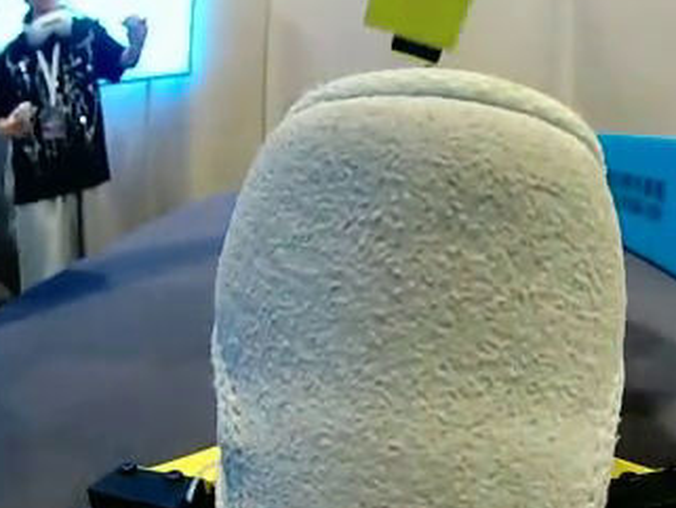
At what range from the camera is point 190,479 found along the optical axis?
86 mm

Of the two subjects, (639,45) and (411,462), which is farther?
(639,45)

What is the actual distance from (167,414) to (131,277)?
0.235 m

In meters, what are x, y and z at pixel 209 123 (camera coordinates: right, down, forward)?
(-0.592, -0.589, 1.894)

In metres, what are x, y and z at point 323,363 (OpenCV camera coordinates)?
(-0.002, 0.015, 0.060)

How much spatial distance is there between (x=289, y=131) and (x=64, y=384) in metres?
0.219

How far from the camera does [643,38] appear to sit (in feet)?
4.477

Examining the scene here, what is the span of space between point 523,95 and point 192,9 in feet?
6.920

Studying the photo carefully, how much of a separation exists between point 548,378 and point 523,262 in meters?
0.017

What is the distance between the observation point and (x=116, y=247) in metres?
0.494

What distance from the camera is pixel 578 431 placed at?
0.180ft

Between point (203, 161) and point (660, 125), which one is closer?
point (660, 125)

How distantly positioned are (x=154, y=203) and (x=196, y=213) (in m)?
1.398

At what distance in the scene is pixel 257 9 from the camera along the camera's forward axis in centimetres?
179.8

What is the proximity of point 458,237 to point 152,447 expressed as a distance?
16.5 centimetres

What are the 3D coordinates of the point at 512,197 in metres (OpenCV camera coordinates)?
(0.024, -0.008, 0.058)

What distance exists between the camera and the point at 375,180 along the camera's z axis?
0.202 ft

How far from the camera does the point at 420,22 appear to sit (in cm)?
8.0

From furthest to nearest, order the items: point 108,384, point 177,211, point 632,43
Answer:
point 632,43
point 177,211
point 108,384

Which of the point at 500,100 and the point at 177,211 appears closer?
the point at 500,100

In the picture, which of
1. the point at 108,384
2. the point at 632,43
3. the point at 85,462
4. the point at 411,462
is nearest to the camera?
the point at 411,462

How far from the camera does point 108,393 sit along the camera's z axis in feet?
0.662

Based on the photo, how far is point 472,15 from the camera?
1465 millimetres
